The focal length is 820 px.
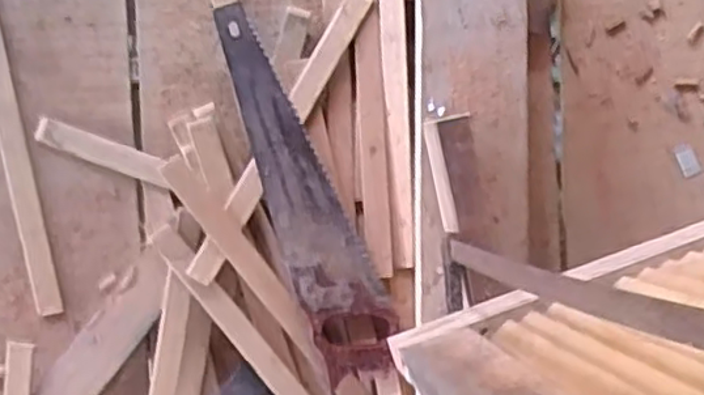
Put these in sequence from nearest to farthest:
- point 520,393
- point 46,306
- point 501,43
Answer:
point 520,393, point 501,43, point 46,306

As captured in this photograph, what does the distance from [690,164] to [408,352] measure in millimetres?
494

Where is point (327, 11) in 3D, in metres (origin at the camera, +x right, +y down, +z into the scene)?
(-0.029, -0.223, 0.980)

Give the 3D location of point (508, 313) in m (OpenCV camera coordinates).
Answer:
(0.157, 0.116, 0.820)

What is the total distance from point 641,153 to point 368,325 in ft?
1.342

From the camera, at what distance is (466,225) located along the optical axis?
0.852 m

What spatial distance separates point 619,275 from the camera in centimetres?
82.5

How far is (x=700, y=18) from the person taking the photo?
1022mm

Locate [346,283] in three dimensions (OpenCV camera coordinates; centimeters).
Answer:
(-0.7, 10.0, 95.9)

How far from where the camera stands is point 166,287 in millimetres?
949

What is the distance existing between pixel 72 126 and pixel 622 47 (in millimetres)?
679

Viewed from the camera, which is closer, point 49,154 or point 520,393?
point 520,393

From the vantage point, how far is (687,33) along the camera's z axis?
3.356ft

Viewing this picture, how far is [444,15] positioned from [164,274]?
438 mm

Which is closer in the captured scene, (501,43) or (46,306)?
(501,43)

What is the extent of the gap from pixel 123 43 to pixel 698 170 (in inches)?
28.71

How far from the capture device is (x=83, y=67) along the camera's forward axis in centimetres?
97.6

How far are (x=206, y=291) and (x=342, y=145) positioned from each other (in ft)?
0.763

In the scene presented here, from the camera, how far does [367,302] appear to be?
3.153 ft

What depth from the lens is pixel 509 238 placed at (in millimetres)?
913

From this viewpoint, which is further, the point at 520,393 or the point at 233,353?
the point at 233,353

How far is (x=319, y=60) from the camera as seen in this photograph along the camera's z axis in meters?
0.969

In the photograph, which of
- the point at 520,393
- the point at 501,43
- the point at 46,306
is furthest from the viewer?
the point at 46,306
